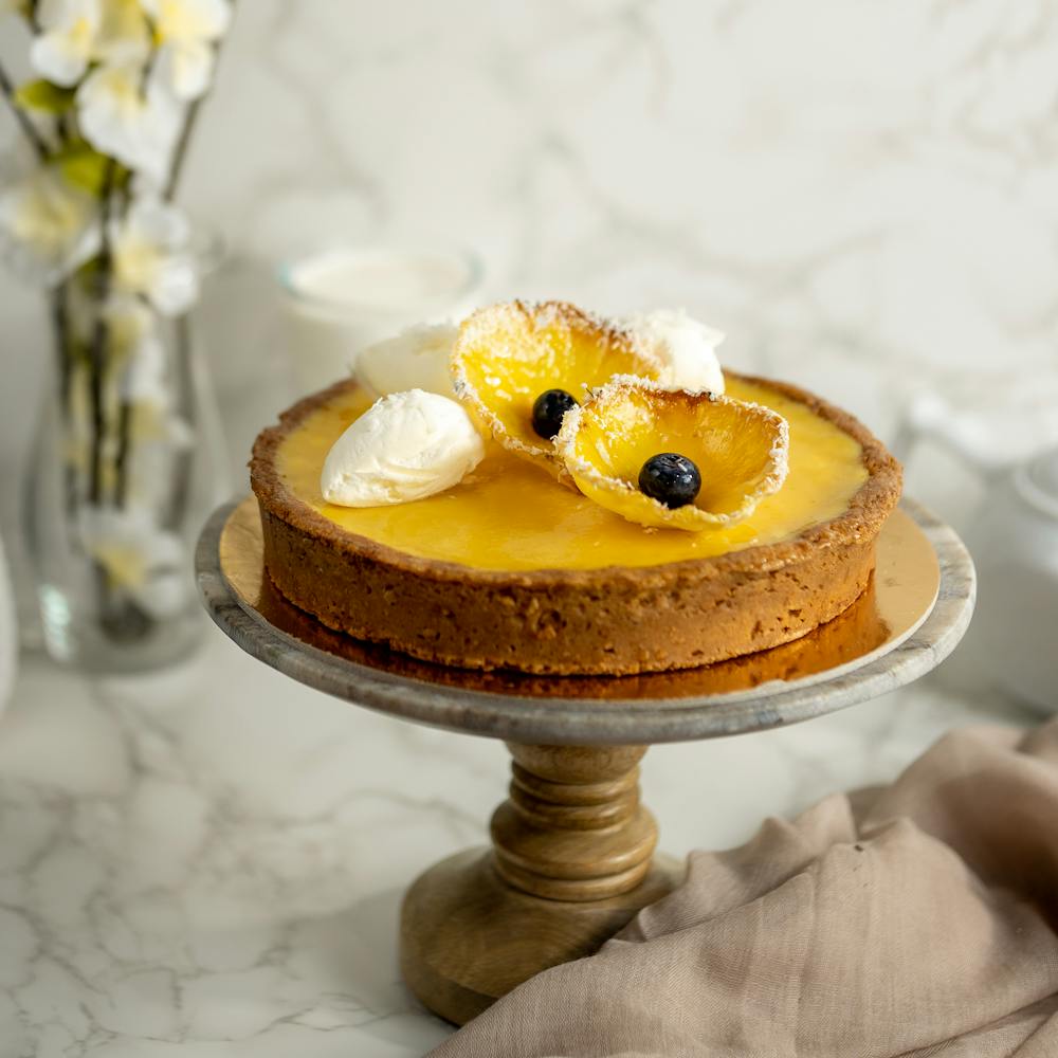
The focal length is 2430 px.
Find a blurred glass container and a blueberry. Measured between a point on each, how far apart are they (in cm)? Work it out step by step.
Blurred glass container: pixel (124, 491), depth ≈ 96.7 cm
Blueberry: pixel (670, 479), depth ≈ 68.7 cm
Gap in the image plane ≈ 20.1 cm
Depth gap = 96.7 − 68.7 = 28.0 cm
Total distance = √(gap in the image plane² + depth gap²) = √(20.1² + 28.0²) = 34.5 cm
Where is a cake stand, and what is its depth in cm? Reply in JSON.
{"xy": [582, 748], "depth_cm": 74.0}
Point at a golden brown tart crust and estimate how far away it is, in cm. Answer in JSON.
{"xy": [572, 599], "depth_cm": 66.7}
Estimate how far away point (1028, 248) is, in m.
1.06
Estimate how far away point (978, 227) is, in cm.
105.5
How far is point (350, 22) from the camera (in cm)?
101.8
